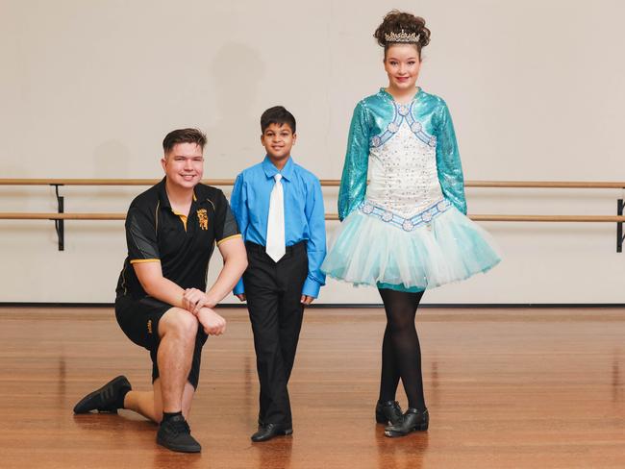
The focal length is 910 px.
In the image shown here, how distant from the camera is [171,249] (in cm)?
284

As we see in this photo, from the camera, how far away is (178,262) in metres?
2.87

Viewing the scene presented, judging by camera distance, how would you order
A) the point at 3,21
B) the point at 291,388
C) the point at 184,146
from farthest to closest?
the point at 3,21
the point at 291,388
the point at 184,146

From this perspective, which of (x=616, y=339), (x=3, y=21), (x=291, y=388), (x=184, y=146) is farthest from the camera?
(x=3, y=21)

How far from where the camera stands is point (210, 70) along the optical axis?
581cm

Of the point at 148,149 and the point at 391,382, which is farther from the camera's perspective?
the point at 148,149

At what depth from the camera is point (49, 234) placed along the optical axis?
5.88m

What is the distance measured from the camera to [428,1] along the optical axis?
229 inches

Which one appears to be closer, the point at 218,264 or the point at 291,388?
the point at 291,388

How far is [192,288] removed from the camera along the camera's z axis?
110 inches

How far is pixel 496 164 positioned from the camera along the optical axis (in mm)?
5887

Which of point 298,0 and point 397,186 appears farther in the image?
point 298,0

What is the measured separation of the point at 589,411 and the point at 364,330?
200 centimetres

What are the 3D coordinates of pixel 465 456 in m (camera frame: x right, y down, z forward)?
(0.44, 0.64, 2.60)

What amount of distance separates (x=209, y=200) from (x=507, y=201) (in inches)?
134

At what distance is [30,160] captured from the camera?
5.84 m

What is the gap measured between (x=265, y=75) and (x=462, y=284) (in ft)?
6.08

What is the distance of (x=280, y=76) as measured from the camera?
582 centimetres

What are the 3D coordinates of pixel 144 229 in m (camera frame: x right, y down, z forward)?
(-0.52, -0.02, 2.80)

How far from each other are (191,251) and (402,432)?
2.85ft

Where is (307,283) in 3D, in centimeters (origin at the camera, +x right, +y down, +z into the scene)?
(-2, 16, 296)

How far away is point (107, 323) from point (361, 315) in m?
1.52

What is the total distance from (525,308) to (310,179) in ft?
10.7
